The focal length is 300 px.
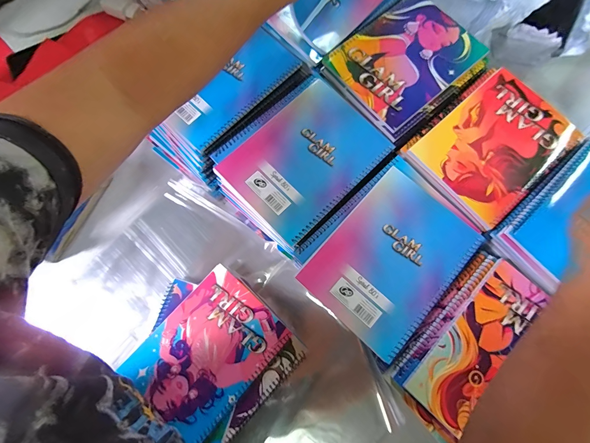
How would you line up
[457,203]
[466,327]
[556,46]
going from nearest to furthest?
[466,327] < [457,203] < [556,46]

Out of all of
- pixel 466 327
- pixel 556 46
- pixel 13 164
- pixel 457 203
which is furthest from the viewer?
pixel 556 46

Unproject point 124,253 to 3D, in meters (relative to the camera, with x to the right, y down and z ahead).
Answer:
(-0.272, 0.051, 0.474)

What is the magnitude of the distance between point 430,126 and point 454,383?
32.6 cm

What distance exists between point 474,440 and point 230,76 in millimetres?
476

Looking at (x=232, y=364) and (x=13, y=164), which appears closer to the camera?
(x=13, y=164)

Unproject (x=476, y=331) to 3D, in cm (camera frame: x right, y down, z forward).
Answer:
(21.4, 12.9, 35.1)

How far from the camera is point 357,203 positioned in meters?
0.391

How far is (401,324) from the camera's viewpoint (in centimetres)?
35.1

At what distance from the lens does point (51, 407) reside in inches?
7.61

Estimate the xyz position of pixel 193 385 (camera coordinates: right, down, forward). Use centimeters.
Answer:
(-13.6, 21.9, 39.8)

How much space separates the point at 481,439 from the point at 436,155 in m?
0.311

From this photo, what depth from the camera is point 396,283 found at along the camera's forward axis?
1.185 feet

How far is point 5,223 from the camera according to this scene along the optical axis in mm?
164

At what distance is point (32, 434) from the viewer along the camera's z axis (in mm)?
176

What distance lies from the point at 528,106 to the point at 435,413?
0.421m

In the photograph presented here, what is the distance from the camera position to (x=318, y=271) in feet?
1.187

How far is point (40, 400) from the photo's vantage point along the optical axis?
18.4 cm

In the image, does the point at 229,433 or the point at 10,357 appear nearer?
the point at 10,357

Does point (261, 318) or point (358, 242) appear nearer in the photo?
point (358, 242)

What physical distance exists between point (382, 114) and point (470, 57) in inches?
6.29

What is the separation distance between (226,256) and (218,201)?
0.089m

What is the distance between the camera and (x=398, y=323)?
35.1 centimetres
